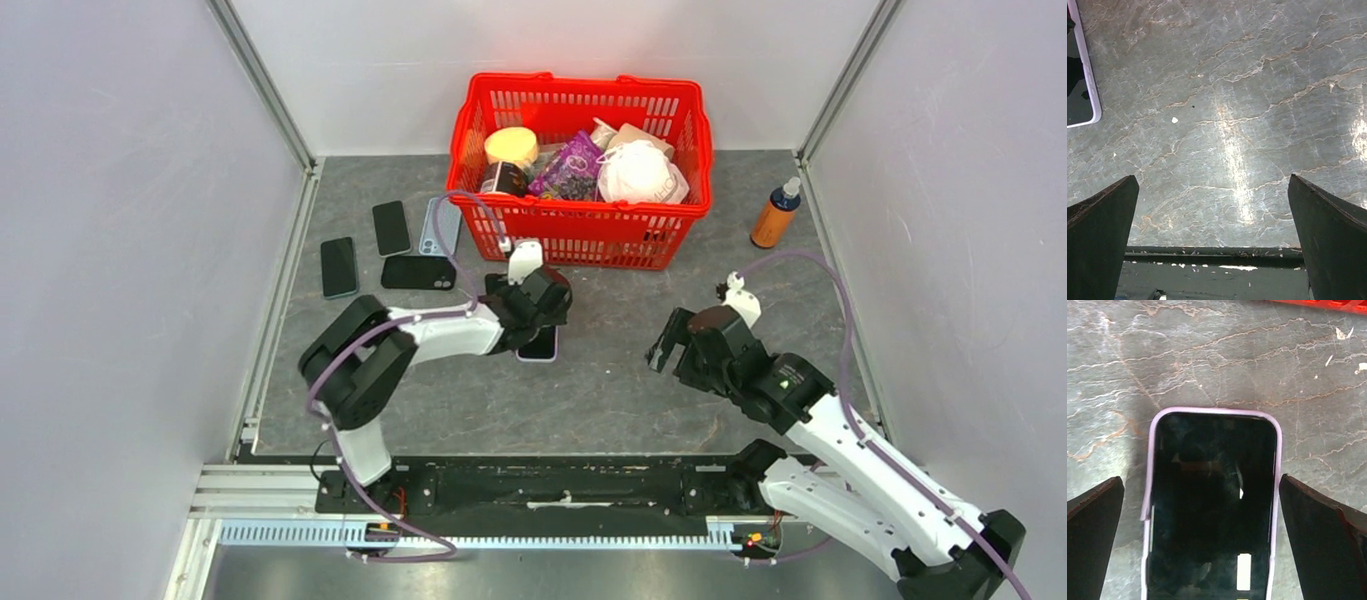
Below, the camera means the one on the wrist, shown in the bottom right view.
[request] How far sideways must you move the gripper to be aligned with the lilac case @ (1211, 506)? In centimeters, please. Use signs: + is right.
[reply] 0.5
